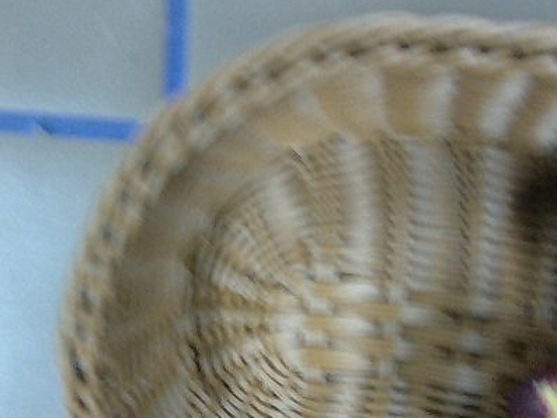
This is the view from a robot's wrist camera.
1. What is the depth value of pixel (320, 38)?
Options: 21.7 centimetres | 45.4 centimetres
21.7 centimetres
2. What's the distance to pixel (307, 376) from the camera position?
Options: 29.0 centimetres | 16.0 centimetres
29.0 centimetres
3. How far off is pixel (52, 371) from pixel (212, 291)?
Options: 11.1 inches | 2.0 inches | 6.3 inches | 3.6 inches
3.6 inches
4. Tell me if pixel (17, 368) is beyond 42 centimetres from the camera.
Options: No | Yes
No
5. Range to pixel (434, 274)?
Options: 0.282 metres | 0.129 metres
0.282 metres
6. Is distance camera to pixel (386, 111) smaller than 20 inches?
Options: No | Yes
Yes
